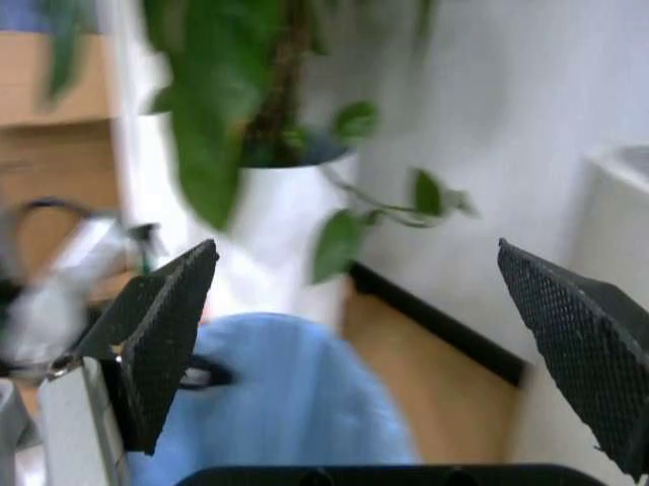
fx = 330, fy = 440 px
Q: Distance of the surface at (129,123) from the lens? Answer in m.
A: 0.834 meters.
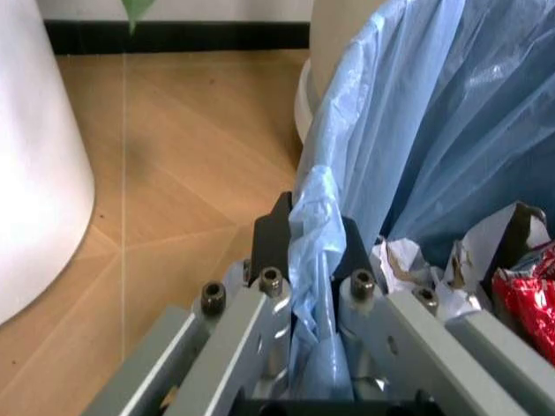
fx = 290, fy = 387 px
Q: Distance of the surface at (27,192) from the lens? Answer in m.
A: 0.338 meters.
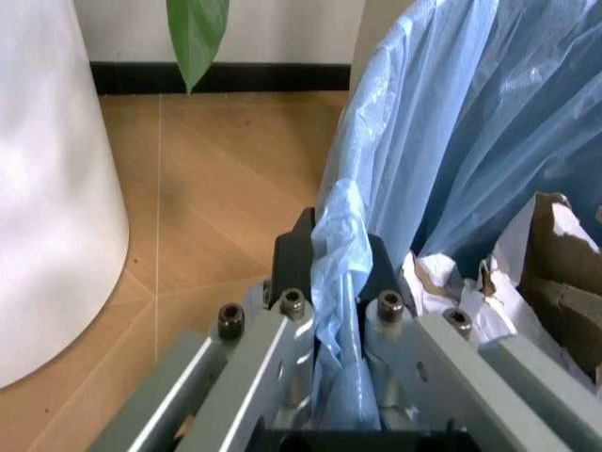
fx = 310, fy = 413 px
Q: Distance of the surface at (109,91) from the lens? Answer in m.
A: 0.711 meters.
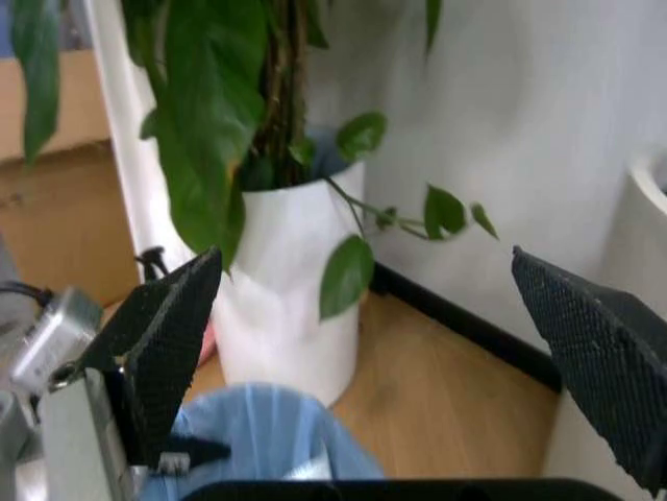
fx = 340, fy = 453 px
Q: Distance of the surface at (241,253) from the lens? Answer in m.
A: 0.578 meters.
